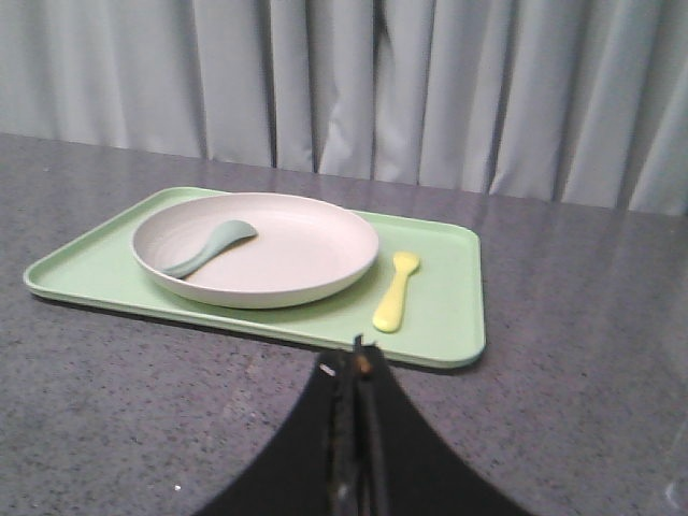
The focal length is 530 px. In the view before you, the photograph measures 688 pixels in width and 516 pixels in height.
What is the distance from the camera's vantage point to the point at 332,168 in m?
0.80

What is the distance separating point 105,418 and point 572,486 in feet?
0.88

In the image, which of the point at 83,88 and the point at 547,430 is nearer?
the point at 547,430

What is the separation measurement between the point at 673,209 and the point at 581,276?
30.7 centimetres

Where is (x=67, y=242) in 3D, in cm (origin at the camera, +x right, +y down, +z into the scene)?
(-26.9, -0.3, 52.6)

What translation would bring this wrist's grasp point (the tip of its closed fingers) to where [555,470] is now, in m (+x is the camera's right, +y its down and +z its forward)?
(0.119, 0.096, 0.187)

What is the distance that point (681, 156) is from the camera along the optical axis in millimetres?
705

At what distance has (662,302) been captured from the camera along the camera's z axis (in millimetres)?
500

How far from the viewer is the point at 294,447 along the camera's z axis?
0.251ft

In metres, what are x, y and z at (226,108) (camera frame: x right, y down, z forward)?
(-0.169, -0.203, 0.785)

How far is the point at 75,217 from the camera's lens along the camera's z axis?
0.58 m

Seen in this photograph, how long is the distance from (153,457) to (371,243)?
27.4cm

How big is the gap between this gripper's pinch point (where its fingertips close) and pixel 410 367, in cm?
27.5

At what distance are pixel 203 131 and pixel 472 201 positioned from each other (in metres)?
0.42

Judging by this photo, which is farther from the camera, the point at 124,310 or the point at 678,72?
the point at 678,72

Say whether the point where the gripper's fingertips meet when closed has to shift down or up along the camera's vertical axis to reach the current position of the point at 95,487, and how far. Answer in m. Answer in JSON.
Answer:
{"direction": "down", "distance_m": 0.091}

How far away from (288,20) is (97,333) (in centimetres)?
50.5

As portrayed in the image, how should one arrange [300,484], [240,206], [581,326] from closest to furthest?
1. [300,484]
2. [581,326]
3. [240,206]

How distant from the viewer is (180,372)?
1.177 feet

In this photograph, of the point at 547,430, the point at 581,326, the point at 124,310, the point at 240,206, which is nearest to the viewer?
the point at 547,430

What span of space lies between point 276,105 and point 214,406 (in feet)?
1.76

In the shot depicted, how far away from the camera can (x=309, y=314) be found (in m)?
0.43

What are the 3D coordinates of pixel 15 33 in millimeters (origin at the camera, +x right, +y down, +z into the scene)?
(-492, -321, 807)

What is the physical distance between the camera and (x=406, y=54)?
2.342ft

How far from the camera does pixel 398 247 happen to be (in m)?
0.56

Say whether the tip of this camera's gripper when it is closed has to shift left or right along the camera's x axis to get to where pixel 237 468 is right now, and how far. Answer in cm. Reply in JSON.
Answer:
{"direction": "left", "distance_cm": 5.9}

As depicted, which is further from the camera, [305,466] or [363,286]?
[363,286]
